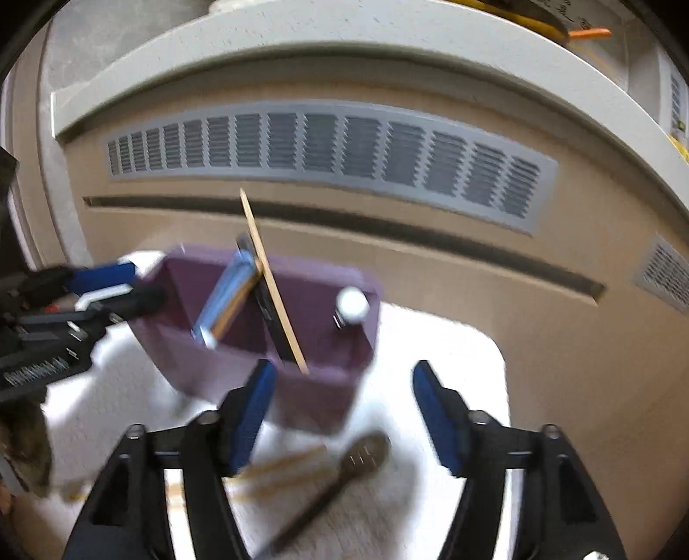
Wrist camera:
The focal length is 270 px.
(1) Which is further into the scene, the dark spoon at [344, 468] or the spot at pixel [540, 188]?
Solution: The spot at pixel [540, 188].
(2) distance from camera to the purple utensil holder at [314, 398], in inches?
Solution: 5.8 inches.
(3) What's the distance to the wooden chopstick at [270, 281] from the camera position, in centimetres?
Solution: 17.7 centimetres.
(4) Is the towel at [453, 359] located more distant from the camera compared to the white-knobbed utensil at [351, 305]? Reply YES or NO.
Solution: YES.
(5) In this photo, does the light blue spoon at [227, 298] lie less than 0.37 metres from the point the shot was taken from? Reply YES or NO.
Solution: YES.
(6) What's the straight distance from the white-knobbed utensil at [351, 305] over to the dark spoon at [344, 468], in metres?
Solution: 0.126 metres.
